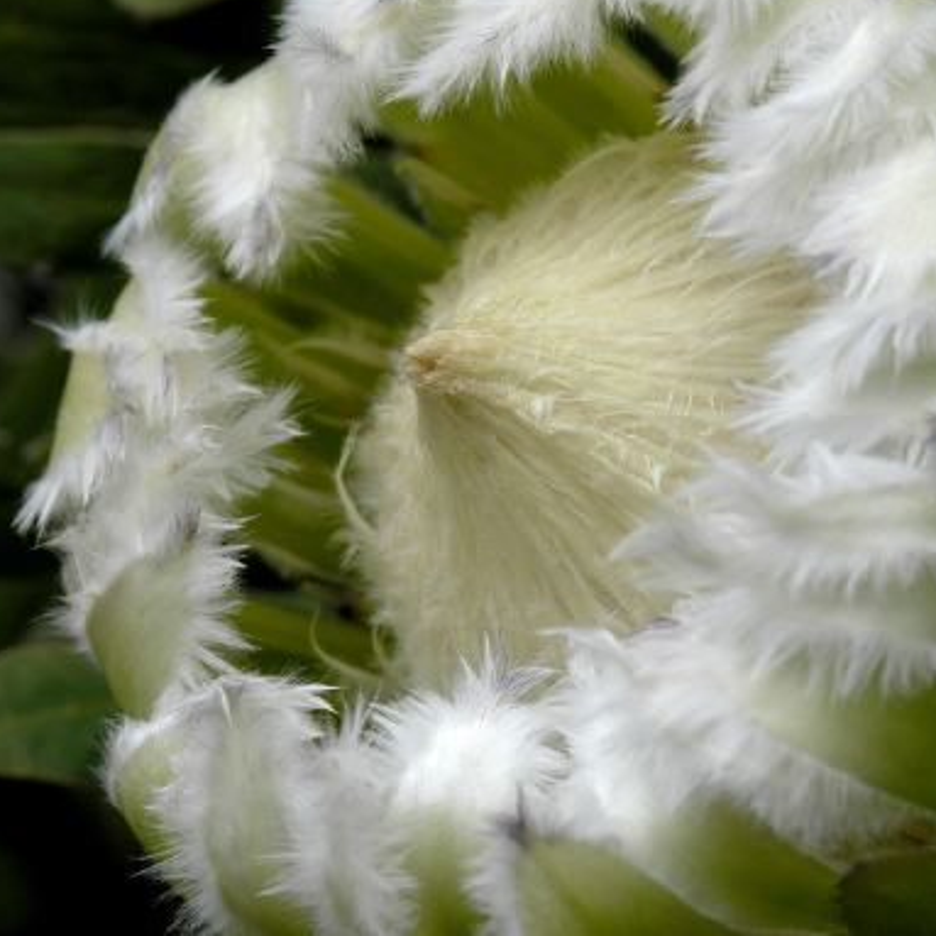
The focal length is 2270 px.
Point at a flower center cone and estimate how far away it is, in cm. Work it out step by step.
Position in the image: (558, 409)
Edge pixels: (406, 678), (690, 145)
Span in pixels = √((690 − 406)² + (678 − 145)²) = 604 px
True span ≈ 4.3 cm
Depth = focal length × true span / span in pixels = 2270 × 4.3 / 604 = 16.2 cm
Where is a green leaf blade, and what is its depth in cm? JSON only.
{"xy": [15, 189], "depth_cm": 20.4}
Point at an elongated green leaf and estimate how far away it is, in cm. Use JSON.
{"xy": [3, 32], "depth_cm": 21.2}
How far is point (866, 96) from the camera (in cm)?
14.3
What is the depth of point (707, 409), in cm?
15.7
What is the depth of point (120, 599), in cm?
16.0
